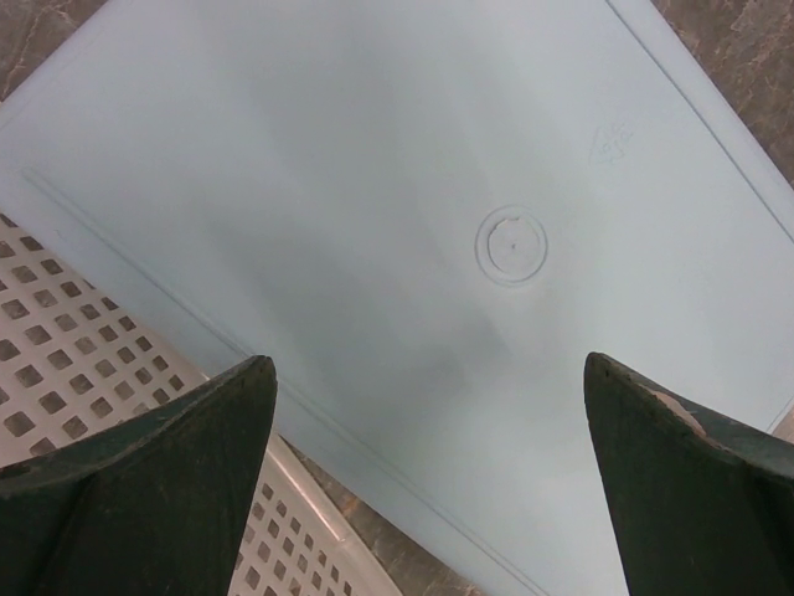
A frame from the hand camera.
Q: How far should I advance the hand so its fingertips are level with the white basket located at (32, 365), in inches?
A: 0.4 in
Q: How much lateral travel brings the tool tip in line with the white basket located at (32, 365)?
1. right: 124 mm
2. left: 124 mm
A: 2
